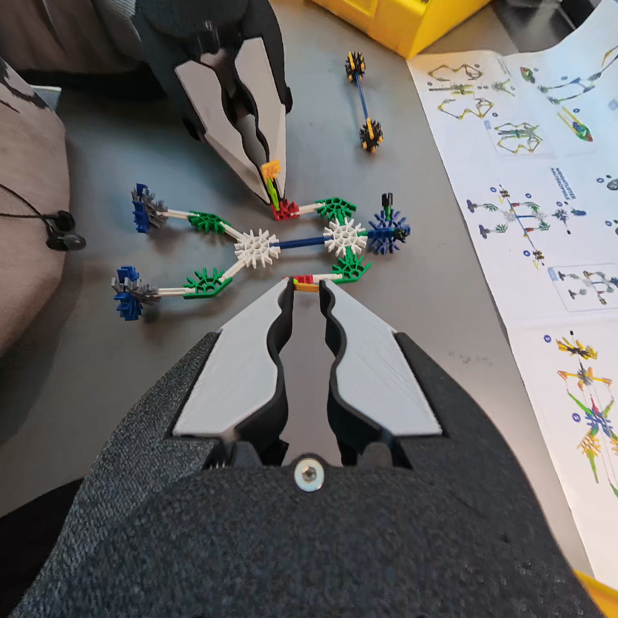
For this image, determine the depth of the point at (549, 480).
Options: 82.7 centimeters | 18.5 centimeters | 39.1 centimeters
18.5 centimeters
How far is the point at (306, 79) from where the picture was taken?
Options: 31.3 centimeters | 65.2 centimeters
31.3 centimeters
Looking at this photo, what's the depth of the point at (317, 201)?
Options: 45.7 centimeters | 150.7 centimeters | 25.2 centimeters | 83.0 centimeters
25.2 centimeters
